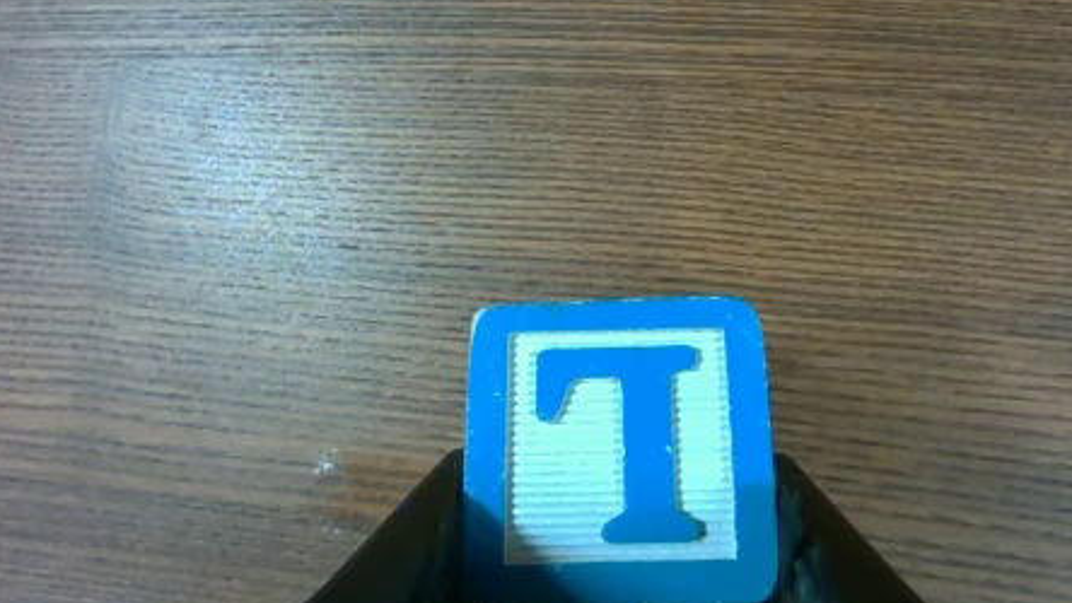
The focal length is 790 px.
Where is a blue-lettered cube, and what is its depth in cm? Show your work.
Location: (619, 517)
Opposite edges: (467, 456), (771, 449)
Apparent size = √((771 - 467)² + (456 - 449)²) = 304 px
Actual size ≈ 3.1 cm
Depth = focal length × actual size / apparent size = 790 × 3.1 / 304 = 8.1 cm
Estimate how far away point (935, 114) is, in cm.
17.2
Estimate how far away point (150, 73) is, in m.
0.194
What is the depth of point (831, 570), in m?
0.065
